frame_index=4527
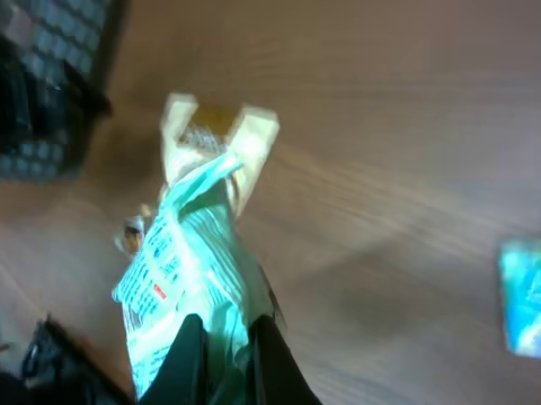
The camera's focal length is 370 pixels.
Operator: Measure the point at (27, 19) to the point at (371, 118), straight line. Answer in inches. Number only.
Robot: 14.4
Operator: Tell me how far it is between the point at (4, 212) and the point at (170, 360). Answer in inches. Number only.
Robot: 30.8
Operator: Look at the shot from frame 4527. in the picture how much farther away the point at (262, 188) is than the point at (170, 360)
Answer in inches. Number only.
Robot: 13.9
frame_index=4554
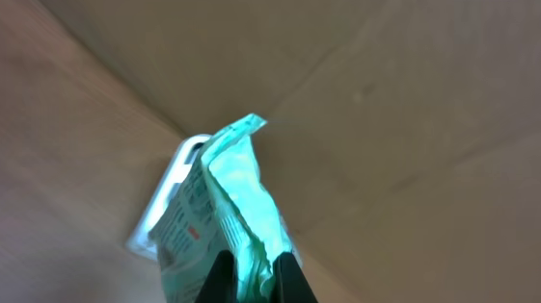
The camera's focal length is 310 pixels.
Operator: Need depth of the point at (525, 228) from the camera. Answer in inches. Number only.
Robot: 11.1
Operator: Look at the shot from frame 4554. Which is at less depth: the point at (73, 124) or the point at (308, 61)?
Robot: point at (308, 61)
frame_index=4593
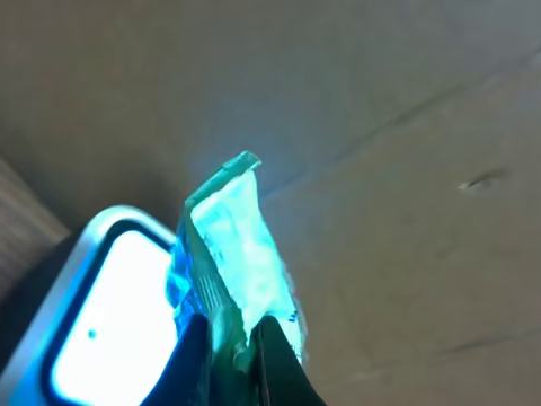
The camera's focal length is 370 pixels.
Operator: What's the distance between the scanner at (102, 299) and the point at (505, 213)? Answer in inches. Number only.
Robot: 7.6
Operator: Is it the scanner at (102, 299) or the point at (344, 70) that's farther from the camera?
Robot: point at (344, 70)
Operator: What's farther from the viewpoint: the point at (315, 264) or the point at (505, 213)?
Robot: point at (315, 264)
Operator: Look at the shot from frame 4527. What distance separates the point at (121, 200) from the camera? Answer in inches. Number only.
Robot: 20.5
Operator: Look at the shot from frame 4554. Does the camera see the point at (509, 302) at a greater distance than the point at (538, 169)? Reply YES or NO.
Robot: YES.
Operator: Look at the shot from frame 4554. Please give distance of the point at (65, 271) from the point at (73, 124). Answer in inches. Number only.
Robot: 6.4
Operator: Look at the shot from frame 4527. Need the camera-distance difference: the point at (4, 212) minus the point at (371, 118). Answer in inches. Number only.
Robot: 11.5
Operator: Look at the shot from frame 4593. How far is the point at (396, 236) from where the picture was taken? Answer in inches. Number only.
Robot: 8.1
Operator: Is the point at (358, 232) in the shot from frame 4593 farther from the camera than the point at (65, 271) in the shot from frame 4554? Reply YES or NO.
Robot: NO.
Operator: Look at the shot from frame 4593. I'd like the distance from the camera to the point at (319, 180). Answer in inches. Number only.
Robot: 7.8
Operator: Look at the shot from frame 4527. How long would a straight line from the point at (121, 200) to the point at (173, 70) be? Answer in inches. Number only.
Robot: 8.0
